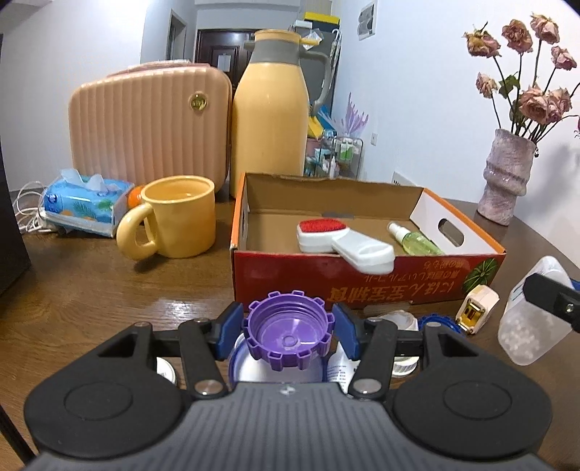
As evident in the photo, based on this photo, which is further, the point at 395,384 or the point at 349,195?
the point at 349,195

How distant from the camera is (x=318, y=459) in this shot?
37 mm

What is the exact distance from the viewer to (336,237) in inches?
9.93

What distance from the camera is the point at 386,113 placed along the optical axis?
1583 mm

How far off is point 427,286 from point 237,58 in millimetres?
4724

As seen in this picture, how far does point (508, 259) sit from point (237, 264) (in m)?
0.500

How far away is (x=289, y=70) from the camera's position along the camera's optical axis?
1.272ft

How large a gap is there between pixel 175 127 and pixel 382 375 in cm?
43.8

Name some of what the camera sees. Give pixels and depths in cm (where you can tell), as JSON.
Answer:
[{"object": "blue cap", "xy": [446, 320]}, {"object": "purple notched cap", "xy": [289, 330], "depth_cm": 15.3}, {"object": "red cardboard box", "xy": [363, 281], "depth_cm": 24.3}, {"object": "peach case", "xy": [152, 127], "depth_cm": 37.3}, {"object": "yellow thermos", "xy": [272, 116], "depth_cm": 40.6}, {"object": "vase", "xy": [508, 174], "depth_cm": 48.7}]

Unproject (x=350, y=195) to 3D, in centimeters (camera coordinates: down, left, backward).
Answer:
(-7.7, -10.3, -44.4)

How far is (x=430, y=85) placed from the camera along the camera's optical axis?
108.2 cm

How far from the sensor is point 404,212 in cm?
47.2

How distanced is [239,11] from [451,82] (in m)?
4.107

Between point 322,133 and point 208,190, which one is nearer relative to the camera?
point 208,190

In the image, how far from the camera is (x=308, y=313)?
158 millimetres

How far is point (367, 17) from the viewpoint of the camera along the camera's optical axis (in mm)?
1580

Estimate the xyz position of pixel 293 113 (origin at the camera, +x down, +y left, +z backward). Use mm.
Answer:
(-213, -8, -417)

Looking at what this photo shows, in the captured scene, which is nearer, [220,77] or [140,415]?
[140,415]
